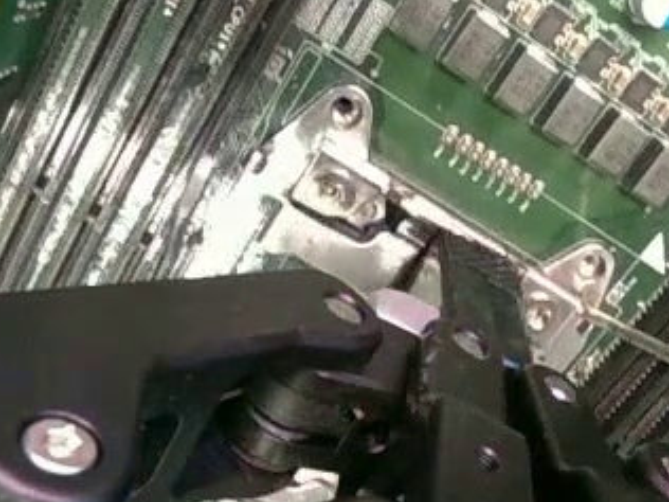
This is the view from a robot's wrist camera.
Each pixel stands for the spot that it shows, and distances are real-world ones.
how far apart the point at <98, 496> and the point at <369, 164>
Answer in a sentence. Measured point to point, the point at <98, 496> and the point at <369, 164> are 9.7 centimetres apart.
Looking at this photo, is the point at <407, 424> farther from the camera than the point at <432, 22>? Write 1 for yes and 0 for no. 0
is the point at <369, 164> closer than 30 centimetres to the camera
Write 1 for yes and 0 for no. 1
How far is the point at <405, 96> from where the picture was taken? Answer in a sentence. The point at <405, 96> lies at roughly 15.4 centimetres from the camera.
